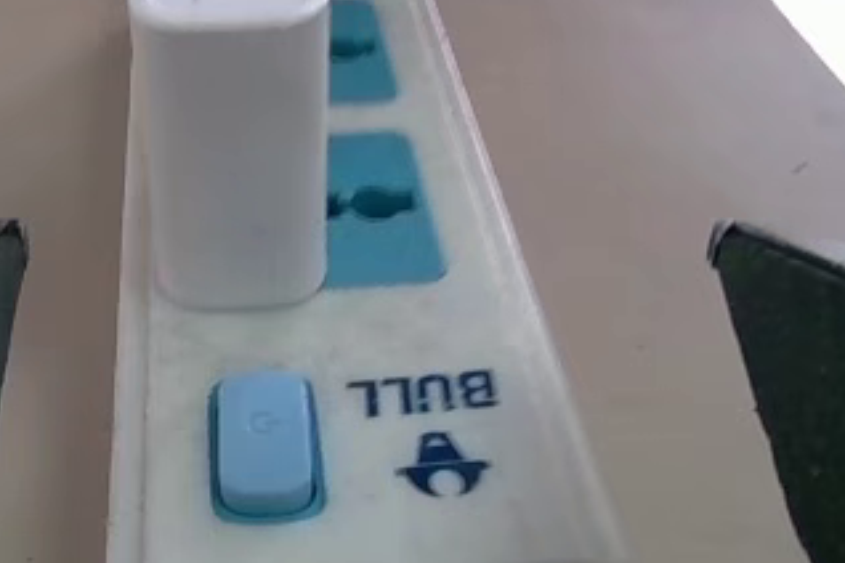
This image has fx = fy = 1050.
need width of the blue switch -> The true width of the blue switch is 12 millimeters.
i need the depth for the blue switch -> Along the camera's viewing axis, the blue switch is 119 millimeters out.
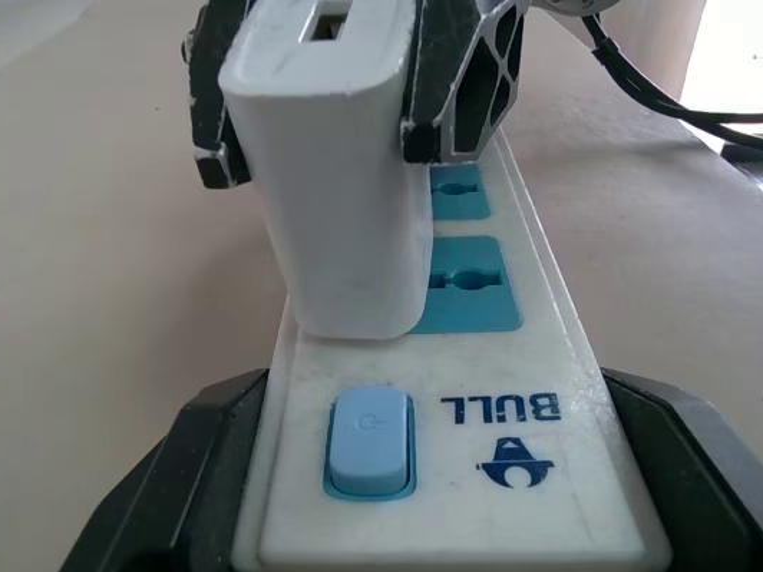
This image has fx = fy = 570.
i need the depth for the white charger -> Along the camera's viewing axis, the white charger is 74 millimeters out.
